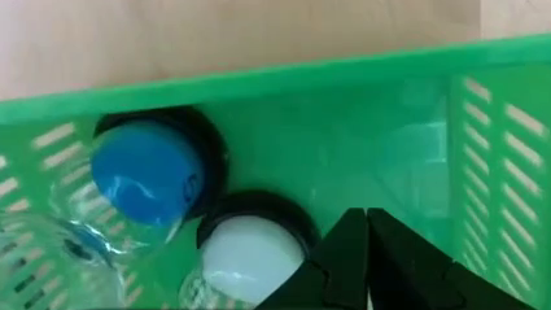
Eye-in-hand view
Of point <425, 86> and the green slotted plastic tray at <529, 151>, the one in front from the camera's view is the green slotted plastic tray at <529, 151>.
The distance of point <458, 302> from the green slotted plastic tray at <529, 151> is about 5 cm.
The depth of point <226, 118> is 15 cm.
